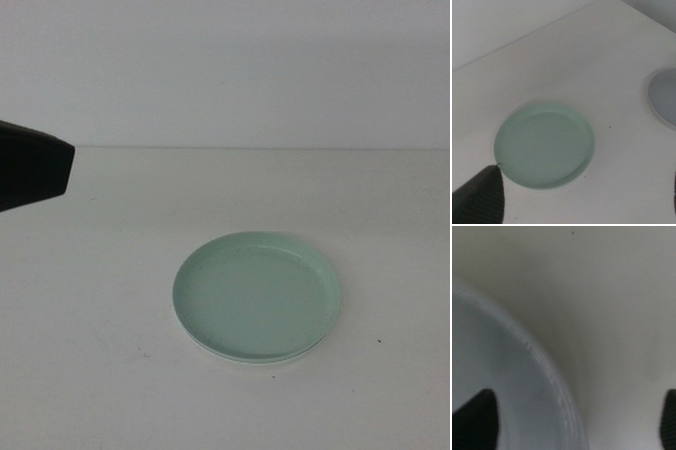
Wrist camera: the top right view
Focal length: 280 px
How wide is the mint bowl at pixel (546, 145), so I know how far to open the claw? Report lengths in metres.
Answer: 0.19 metres
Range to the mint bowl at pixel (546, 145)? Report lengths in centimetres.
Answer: 55 centimetres
